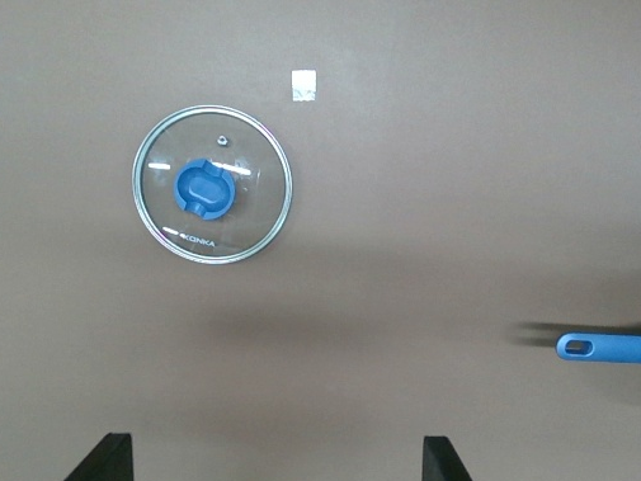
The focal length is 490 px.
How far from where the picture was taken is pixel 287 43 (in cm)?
51.2

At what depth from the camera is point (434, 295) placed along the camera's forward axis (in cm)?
57.7

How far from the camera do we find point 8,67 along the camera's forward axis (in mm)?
503

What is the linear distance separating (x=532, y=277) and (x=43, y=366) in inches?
23.18

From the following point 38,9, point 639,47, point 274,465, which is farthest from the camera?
point 274,465

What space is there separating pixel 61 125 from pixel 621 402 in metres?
0.742

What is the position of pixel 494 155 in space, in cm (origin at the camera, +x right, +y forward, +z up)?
(19.1, 54.6, 9.3)

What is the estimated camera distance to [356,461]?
24.30 inches

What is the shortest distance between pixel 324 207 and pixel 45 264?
1.057 ft

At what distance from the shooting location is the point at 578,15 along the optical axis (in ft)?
1.708

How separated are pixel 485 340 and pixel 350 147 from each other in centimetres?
28.2

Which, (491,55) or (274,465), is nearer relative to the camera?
(491,55)

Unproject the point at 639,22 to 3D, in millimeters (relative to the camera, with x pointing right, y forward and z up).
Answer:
(332, 524, 227)

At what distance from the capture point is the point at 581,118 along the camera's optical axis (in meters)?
0.543

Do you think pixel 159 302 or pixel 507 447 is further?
pixel 507 447

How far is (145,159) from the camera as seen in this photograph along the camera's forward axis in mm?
528

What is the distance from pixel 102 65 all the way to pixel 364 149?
0.287m

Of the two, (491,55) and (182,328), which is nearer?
(491,55)

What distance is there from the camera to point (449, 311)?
0.582m

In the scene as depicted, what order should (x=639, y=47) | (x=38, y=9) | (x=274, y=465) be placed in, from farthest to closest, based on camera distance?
(x=274, y=465) > (x=639, y=47) > (x=38, y=9)

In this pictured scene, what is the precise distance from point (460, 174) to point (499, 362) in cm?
23.7

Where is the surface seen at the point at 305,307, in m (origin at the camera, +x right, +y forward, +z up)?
(-0.018, 0.573, -0.079)

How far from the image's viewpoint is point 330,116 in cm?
52.9
